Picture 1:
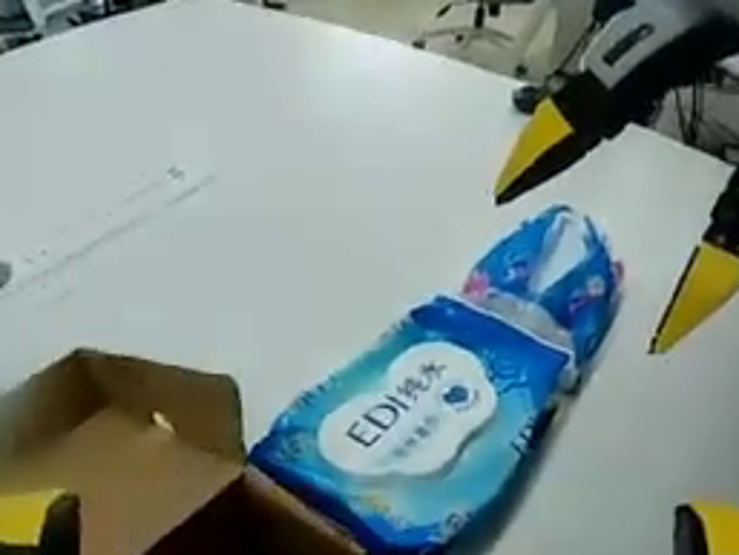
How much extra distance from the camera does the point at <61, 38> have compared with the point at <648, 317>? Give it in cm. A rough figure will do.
44

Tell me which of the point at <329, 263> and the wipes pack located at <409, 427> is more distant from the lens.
point at <329, 263>

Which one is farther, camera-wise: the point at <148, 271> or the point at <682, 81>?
point at <148, 271>

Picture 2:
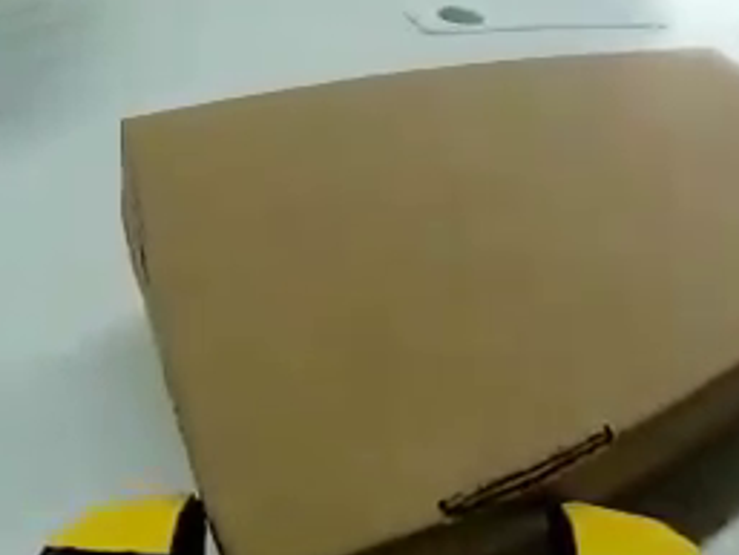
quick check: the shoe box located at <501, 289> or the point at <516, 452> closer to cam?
point at <516, 452>

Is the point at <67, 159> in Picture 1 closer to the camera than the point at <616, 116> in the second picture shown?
nope

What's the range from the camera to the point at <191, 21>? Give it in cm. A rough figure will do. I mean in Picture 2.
46

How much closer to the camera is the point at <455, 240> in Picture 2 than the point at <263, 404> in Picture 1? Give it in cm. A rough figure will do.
23

